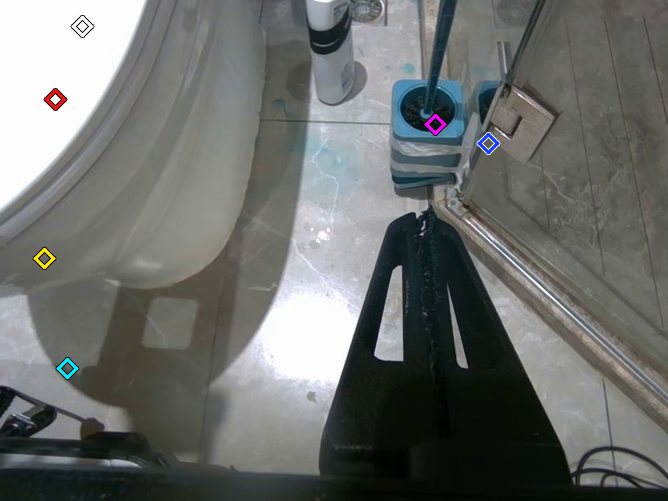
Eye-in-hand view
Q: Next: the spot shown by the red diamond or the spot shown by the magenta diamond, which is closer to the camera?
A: the spot shown by the red diamond
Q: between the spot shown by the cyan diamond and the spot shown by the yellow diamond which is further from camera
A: the spot shown by the cyan diamond
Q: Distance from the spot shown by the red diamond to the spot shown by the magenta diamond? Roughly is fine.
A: 465 mm
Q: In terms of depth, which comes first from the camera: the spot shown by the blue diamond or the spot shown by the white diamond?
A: the spot shown by the white diamond
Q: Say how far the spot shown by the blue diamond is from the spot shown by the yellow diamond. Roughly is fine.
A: 480 mm
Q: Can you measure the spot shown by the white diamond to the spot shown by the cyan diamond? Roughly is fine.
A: 591 mm
